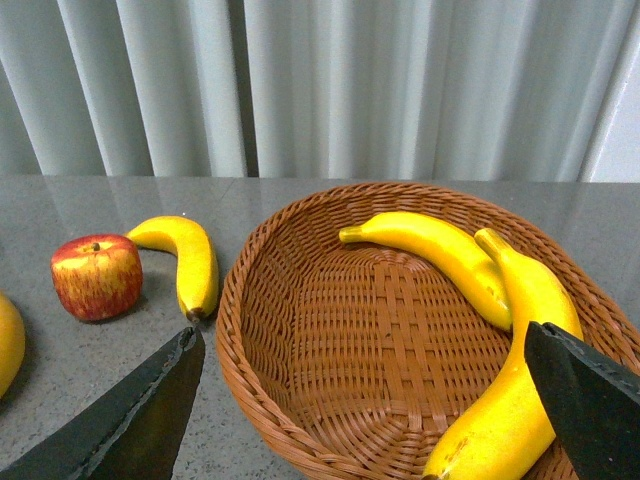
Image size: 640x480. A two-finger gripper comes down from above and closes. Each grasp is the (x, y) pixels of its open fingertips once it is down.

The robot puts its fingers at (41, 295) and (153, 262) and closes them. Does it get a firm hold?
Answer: Yes

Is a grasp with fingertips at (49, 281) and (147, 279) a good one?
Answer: Yes

